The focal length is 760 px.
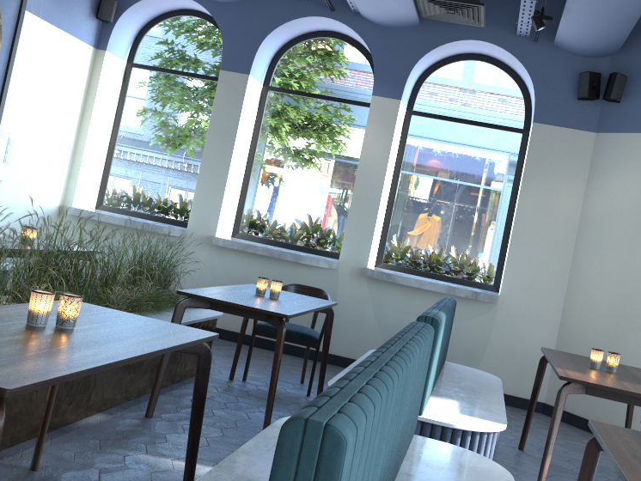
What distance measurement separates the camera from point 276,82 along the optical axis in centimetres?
824

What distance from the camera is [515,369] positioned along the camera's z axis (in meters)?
7.13

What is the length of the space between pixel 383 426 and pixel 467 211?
20.0ft

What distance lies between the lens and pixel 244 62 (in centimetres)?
780

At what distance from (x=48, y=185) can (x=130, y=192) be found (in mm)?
954

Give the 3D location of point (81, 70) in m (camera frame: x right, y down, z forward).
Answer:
(-2.47, -1.77, 7.96)

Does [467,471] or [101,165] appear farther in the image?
[101,165]

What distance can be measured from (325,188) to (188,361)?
119 inches

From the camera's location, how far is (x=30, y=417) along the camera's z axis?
3.73 meters

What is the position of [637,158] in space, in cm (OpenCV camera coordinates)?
(281, -73, 661)

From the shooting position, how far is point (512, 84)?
7692 mm

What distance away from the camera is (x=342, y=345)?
7.49 m

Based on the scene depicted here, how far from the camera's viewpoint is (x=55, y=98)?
7.64 metres

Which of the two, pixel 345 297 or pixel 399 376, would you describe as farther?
pixel 345 297

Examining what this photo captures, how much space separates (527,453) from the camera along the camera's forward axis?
543 centimetres

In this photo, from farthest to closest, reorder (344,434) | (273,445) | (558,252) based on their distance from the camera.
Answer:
(558,252)
(273,445)
(344,434)

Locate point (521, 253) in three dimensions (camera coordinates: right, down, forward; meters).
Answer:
(1.91, 0.13, 7.15)

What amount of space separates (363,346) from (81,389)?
12.2ft

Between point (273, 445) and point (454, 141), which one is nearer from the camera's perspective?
point (273, 445)

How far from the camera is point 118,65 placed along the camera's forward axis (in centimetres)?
843

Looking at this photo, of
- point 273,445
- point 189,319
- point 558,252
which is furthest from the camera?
point 558,252

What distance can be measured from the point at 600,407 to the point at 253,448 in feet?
15.3

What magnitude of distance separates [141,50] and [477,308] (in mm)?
4677
